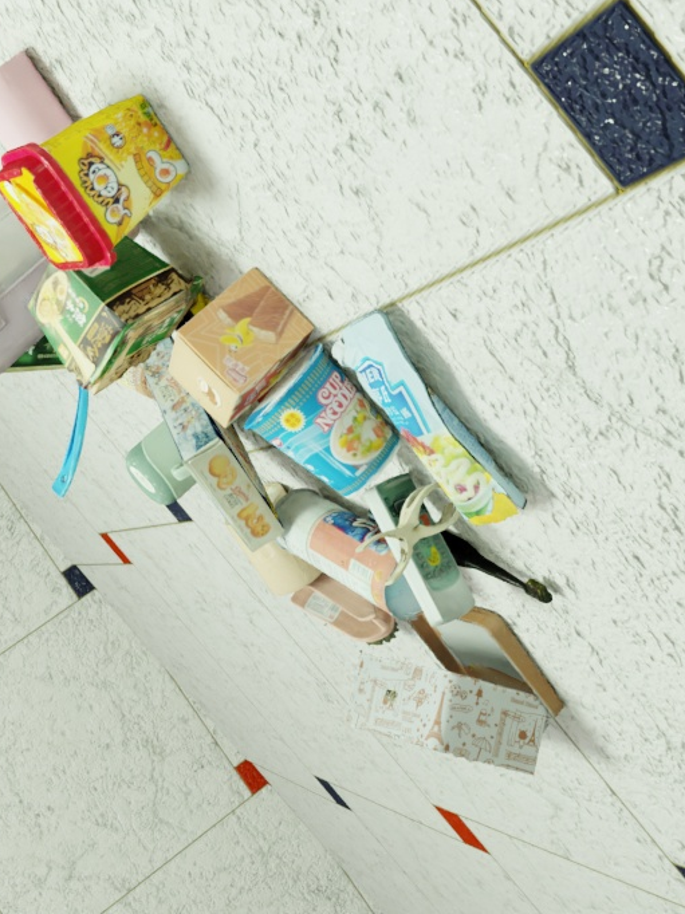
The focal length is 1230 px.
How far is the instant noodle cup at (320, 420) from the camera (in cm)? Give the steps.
Edges: (277, 383), (378, 472)
True size across the view ≈ 11.6 cm
Size in pixels = √((378 − 277)² + (472 − 383)²) = 135 px
Depth = focal length × true size / size in pixels = 1230 × 11.6 / 135 = 105.7 cm
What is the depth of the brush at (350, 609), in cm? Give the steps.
Edges: (304, 586), (391, 638)
True size across the view ≈ 11.6 cm
Size in pixels = √((391 − 304)² + (638 − 586)²) = 101 px
Depth = focal length × true size / size in pixels = 1230 × 11.6 / 101 = 141.3 cm
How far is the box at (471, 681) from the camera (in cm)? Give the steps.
Edges: (355, 704), (564, 704)
True size across the view ≈ 21.1 cm
Size in pixels = 564 − 355 = 209 px
Depth = focal length × true size / size in pixels = 1230 × 21.1 / 209 = 124.2 cm
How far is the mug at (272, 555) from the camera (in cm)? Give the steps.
Edges: (265, 485), (307, 587)
True size across the view ≈ 12.8 cm
Size in pixels = √((307 − 265)² + (587 − 485)²) = 110 px
Depth = focal length × true size / size in pixels = 1230 × 12.8 / 110 = 143.1 cm
